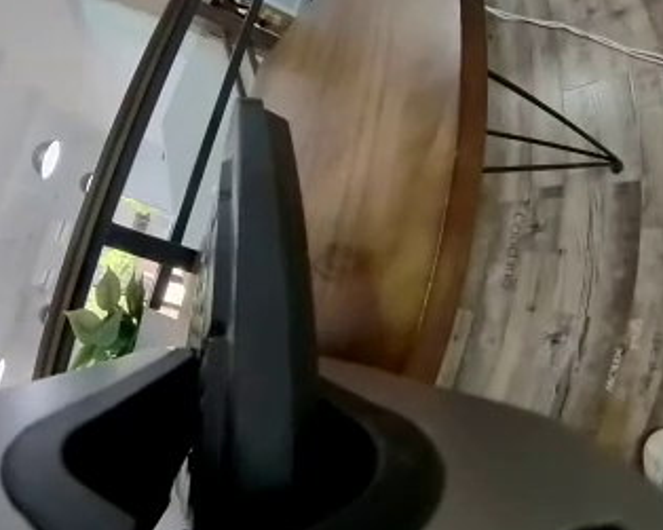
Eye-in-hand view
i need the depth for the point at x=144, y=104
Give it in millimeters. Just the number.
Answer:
604
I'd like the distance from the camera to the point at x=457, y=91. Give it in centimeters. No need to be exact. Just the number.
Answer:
17
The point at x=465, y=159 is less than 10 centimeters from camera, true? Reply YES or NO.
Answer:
NO
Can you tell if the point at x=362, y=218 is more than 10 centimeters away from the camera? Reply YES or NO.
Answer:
YES
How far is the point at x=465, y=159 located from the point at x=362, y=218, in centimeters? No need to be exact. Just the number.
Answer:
8
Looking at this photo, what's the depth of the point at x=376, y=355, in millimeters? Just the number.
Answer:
184
